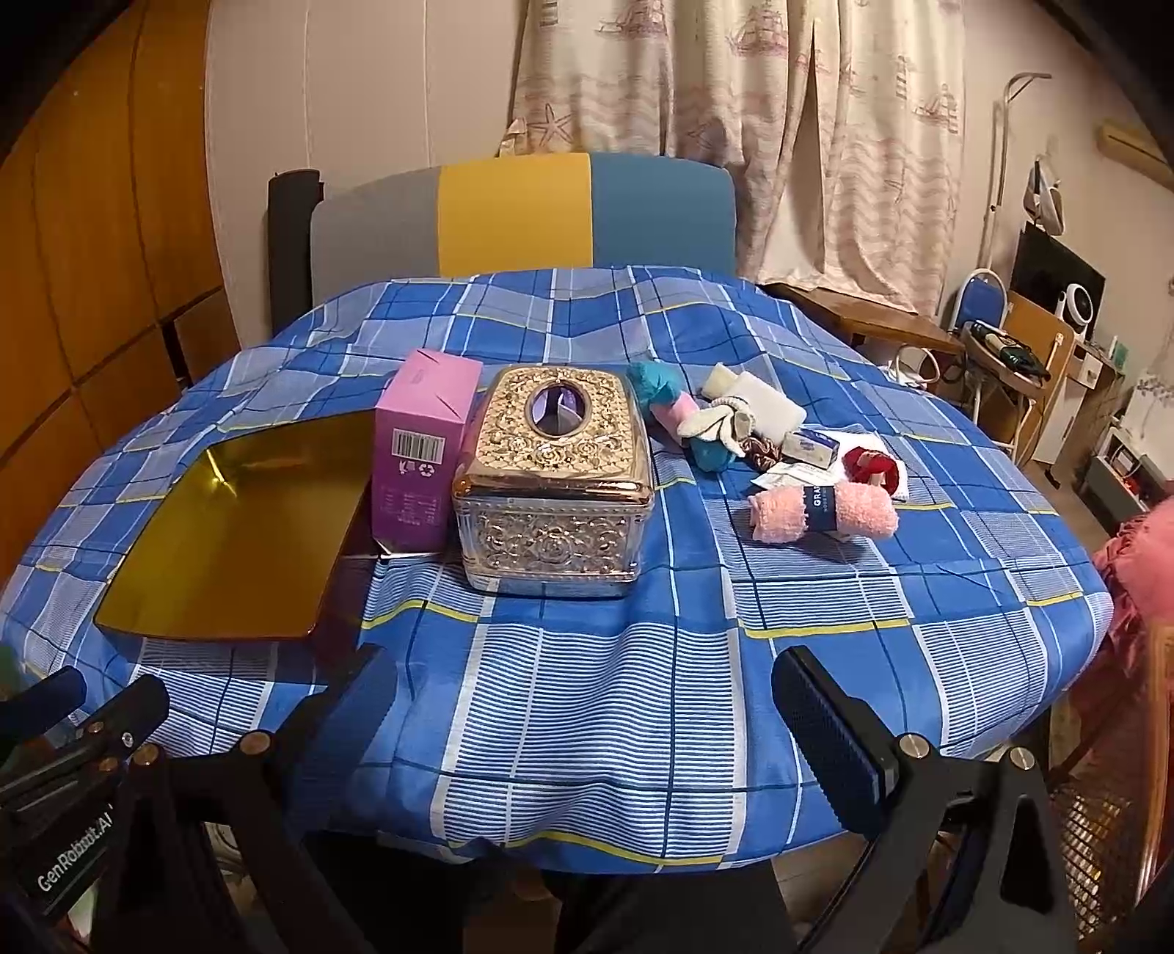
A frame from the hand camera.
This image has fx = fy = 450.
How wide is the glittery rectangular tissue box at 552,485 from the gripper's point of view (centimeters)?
Around 11.4 centimeters across.
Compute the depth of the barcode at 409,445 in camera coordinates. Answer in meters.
0.271 meters, roughly.
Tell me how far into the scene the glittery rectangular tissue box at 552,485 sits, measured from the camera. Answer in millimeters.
I'd estimate 252 millimeters.
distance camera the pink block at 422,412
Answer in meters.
Its depth is about 0.262 meters.
